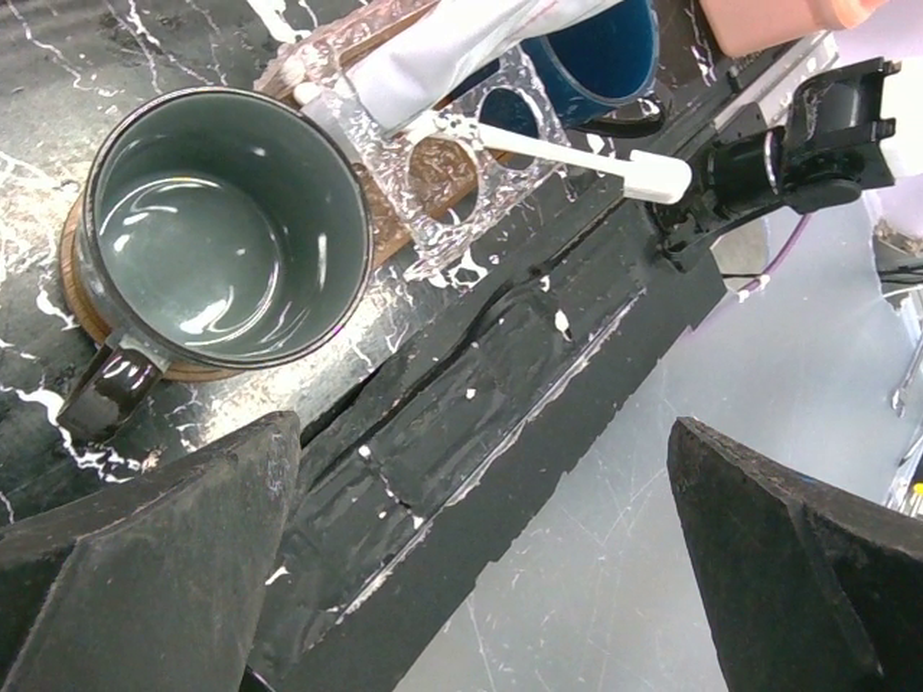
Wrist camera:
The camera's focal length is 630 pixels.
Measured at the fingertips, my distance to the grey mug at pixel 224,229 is 178mm.
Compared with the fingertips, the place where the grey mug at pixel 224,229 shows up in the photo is higher.
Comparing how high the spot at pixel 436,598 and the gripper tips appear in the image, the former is lower.
